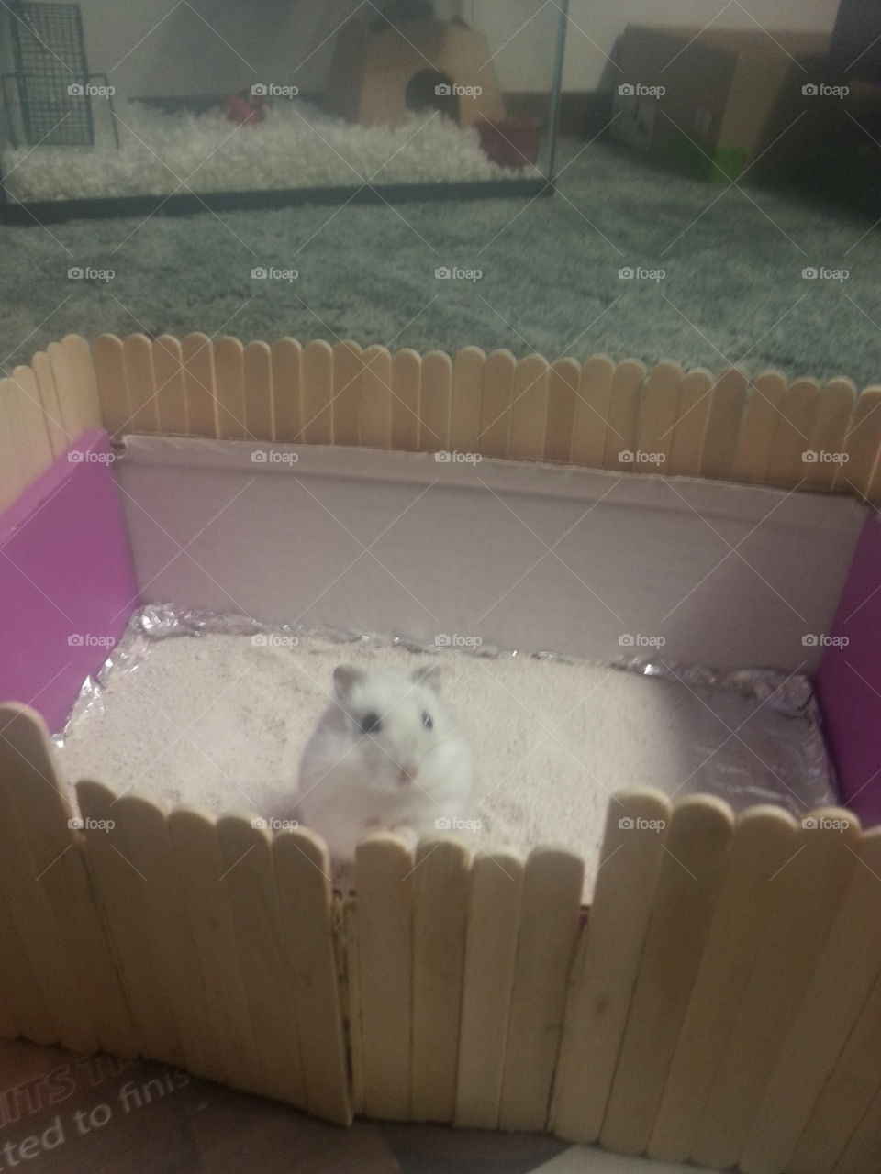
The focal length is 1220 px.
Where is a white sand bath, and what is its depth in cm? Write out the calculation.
Position in the image: (498, 704)
Edges: (75, 716), (821, 763)
Size in pixels = √((821 − 75)² + (763 − 716)²) = 747 px
Physical size ≈ 24.1 cm
Depth = focal length × physical size / size in pixels = 1220 × 24.1 / 747 = 39.4 cm
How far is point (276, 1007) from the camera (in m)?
0.287
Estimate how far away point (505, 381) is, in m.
0.390
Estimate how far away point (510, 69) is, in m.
0.416
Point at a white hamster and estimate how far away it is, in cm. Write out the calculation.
Position in the image: (383, 761)
Edges: (334, 858), (432, 667)
Size in pixels = √((432 − 334)² + (858 − 667)²) = 215 px
Physical size ≈ 5.7 cm
Depth = focal length × physical size / size in pixels = 1220 × 5.7 / 215 = 32.3 cm
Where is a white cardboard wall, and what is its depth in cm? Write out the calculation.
Position in the image: (487, 548)
Edges: (129, 514), (840, 583)
Size in pixels = √((840 − 129)² + (583 − 514)²) = 714 px
Physical size ≈ 24.0 cm
Depth = focal length × physical size / size in pixels = 1220 × 24.0 / 714 = 41.0 cm
